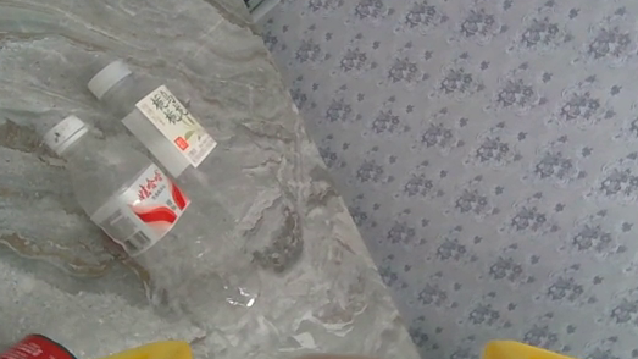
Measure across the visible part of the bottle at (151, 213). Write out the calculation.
True size ~ 23.6 cm
Edge pixels: (68, 117), (231, 304)
Size in the image = sqrt((231 - 68)**2 + (304 - 117)**2) = 248 px
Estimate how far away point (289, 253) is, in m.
0.605
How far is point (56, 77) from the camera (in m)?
0.445
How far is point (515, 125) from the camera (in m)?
0.689
